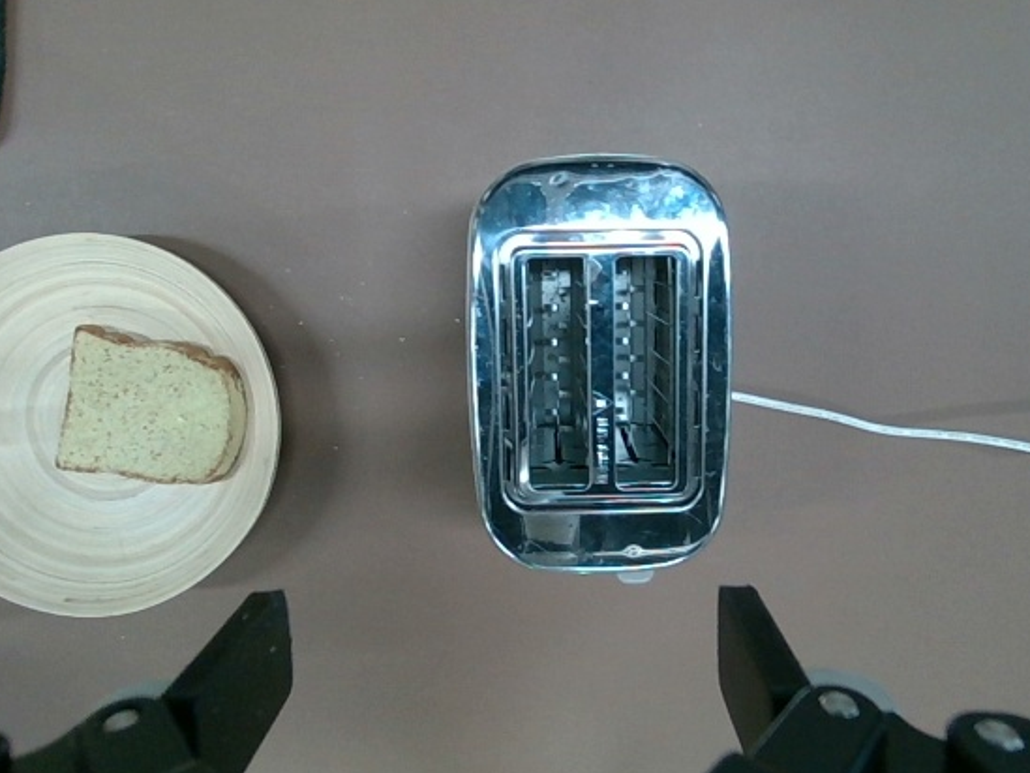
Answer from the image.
### Could you tell me how long the toaster is in the real world? I need it in centimetres.
24.7

### depth check: the toast vs the toaster, which is farther
toast

### From this photo, how wide is the toast? I need it in centimetres.
14.2

### Estimate the distance from the camera to the plate. I need it in centimetres.
60.2

### What does the toaster measure across? I need it in centimetres.
15.5

